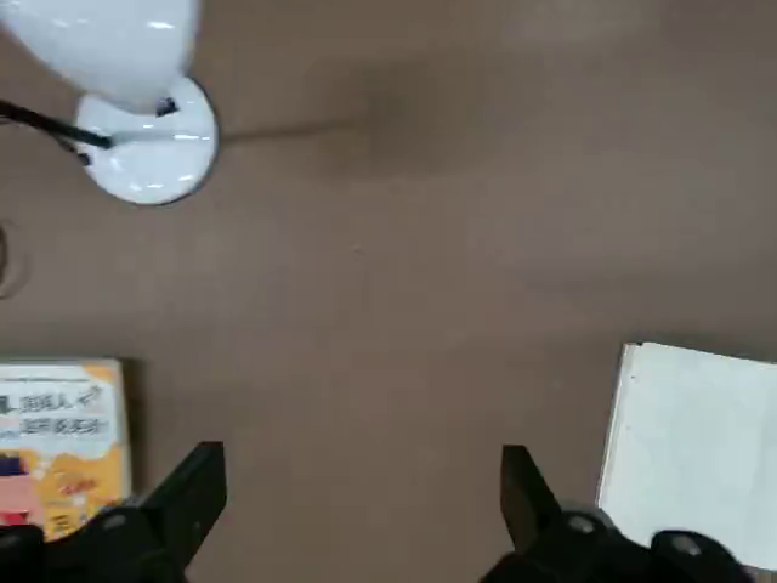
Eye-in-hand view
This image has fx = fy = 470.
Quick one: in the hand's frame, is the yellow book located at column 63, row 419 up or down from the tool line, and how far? Down by 10.9 cm
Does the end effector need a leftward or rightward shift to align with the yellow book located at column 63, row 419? Left
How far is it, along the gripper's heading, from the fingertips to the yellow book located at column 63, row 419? 29.2 cm
